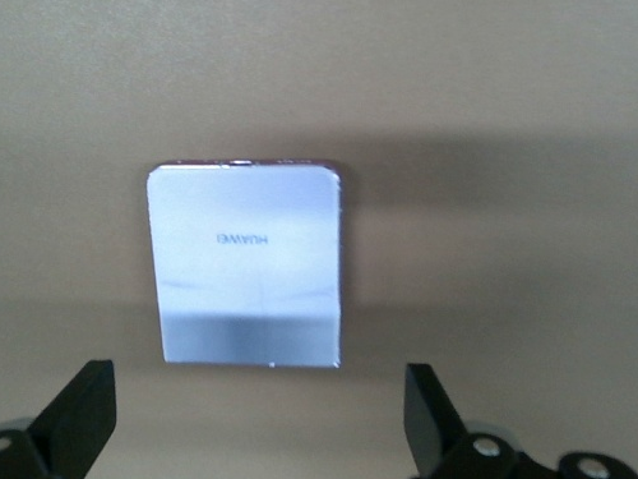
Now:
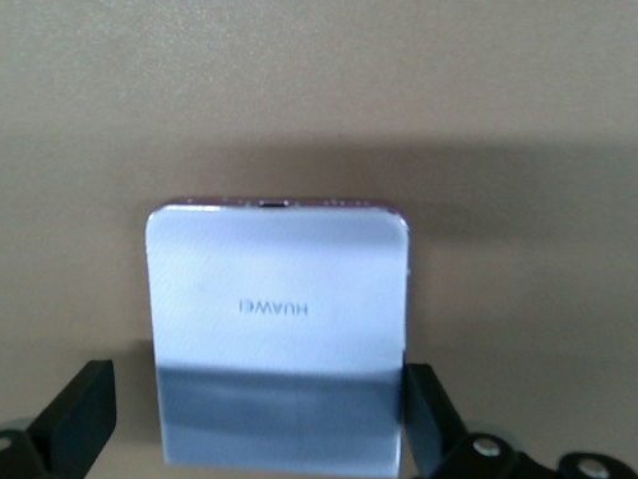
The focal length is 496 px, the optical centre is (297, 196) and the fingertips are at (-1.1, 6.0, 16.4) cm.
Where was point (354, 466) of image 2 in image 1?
[306, 359]
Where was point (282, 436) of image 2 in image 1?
[252, 339]
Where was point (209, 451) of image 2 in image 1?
[199, 353]
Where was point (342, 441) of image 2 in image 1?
[297, 340]
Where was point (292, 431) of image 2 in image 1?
[260, 334]
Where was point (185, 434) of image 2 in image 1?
[180, 341]
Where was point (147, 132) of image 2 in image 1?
[145, 111]
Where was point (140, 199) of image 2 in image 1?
[142, 163]
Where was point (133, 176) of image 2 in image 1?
[136, 145]
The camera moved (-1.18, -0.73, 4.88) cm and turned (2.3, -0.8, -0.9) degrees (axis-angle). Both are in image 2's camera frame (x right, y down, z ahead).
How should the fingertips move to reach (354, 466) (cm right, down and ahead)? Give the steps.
In image 1: (306, 359)
Lens distortion: small
Without the rotation = (306, 359) rotated by (-2.3, 0.8, 0.9) degrees = (310, 382)
Shift in y = 382 - 466 = -84 px
Pixels from centre = 382 - 196 = 186 px
Depth = (focal length · move down - pixels from centre · move ahead) / shift = (496 · (-0.73) - 186 · 4.88) / (-84) = (-362.08 - 907.68) / (-84) = -1269.76 / (-84) = 15.1 cm
Right of the camera = (x - centre x) · depth / focal length = (354 - 297) · 15.1 / 496 = 1.7 cm
Down from the camera = (y - centre y) · depth / focal length = (466 - 196) · 15.1 / 496 = 8.2 cm
From the fingertips = (right, down, depth) - fingertips = (1.7, 8.2, 15.1) - (-1.1, 6.0, 16.4) = (2.8, 2.2, -1.3) cm
Is that point where the fingertips would close? no
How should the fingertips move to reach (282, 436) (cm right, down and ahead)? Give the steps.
In image 1: (252, 339)
Lens distortion: small
Without the rotation = (252, 339) rotated by (-2.3, 0.8, 0.9) degrees = (256, 360)
Shift in y = 360 - 436 = -76 px
Pixels from centre = 360 - 196 = 164 px
Depth = (focal length · move down - pixels from centre · move ahead) / shift = (496 · (-0.73) - 164 · 4.88) / (-76) = (-362.08 - 800.32) / (-76) = -1162.4 / (-76) = 15.3 cm
Right of the camera = (x - centre x) · depth / focal length = (282 - 297) · 15.3 / 496 = -0.5 cm
Down from the camera = (y - centre y) · depth / focal length = (436 - 196) · 15.3 / 496 = 7.4 cm
From the fingertips = (right, down, depth) - fingertips = (-0.5, 7.4, 15.3) - (-1.1, 6.0, 16.4) = (0.6, 1.4, -1.1) cm
Is that point where the fingertips would close? maybe
